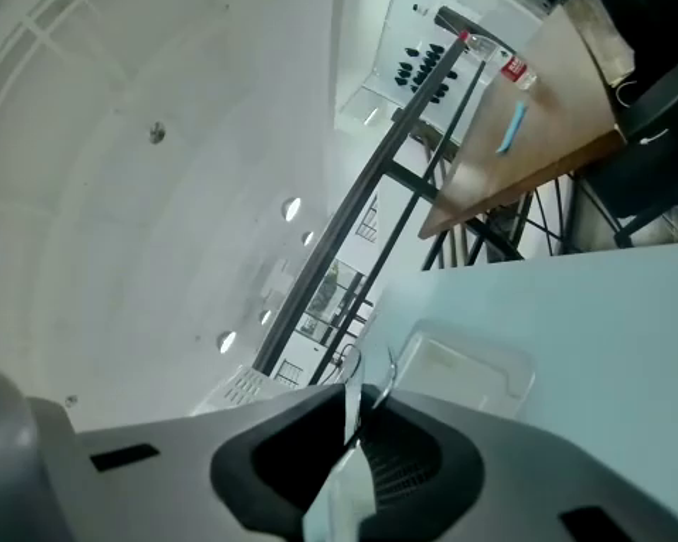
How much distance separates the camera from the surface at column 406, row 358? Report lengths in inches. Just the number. 11.8
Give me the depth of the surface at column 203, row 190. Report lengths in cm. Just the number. 301.7
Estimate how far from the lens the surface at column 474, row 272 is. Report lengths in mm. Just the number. 257
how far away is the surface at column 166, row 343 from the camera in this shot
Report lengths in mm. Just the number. 3389
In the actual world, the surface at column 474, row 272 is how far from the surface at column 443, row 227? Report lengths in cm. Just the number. 31.7
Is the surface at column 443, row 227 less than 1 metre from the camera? Yes.
